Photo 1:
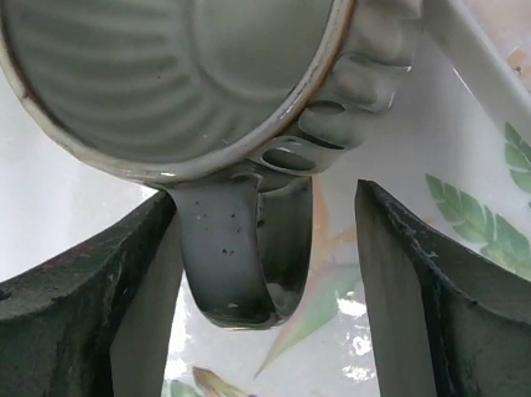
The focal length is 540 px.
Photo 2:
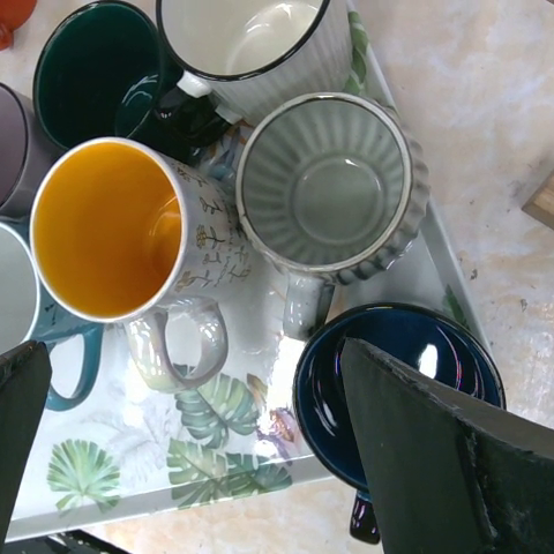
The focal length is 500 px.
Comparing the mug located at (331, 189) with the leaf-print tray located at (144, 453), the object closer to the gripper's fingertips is the mug.
